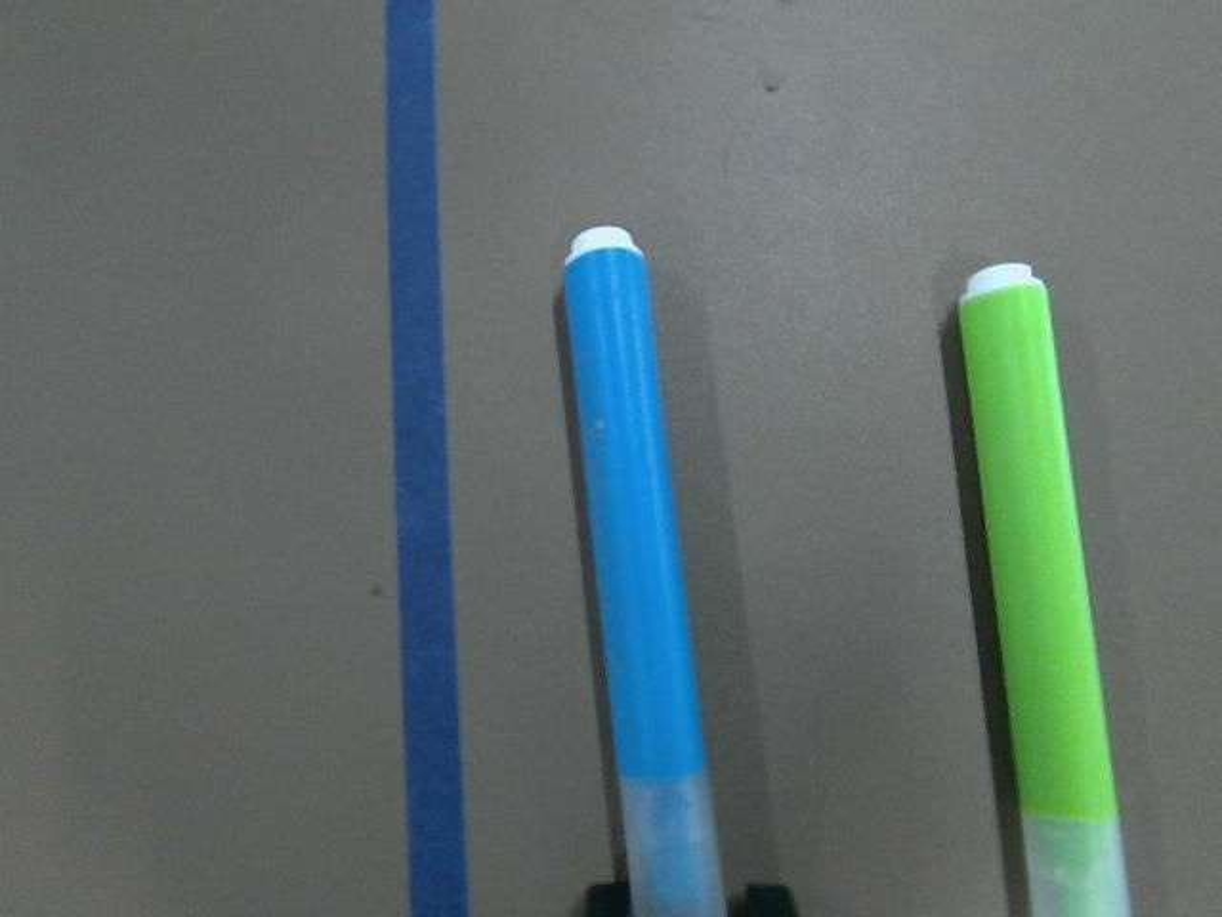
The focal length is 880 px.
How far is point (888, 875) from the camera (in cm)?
15.4
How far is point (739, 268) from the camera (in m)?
0.175
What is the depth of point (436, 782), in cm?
15.7
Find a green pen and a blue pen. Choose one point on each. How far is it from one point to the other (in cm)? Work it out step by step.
Green pen: pixel (1054, 696), depth ≈ 14.9 cm
Blue pen: pixel (638, 564), depth ≈ 15.0 cm
Difference across the image ≈ 7.4 cm
Depth difference = 15.0 - 14.9 = 0.1 cm
Straight-line distance = sqrt(difference across the image^2 + depth difference^2) = sqrt(7.4^2 + 0.1^2) = 7.4 cm
